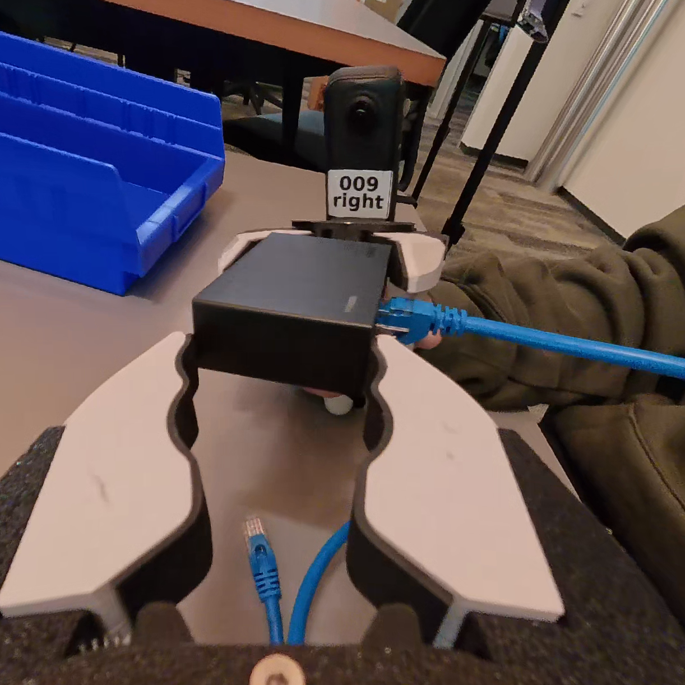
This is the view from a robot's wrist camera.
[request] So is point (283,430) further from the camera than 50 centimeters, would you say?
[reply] no
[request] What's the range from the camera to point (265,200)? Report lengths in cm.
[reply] approx. 53.6 centimeters
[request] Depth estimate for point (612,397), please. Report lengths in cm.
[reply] approx. 41.0 centimeters
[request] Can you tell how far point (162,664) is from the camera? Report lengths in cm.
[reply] approx. 4.5 centimeters
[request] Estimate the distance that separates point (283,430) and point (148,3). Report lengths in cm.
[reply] approx. 53.8 centimeters
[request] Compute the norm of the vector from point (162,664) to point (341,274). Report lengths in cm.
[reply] approx. 12.4 centimeters
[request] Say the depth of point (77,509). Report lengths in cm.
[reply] approx. 6.6 centimeters
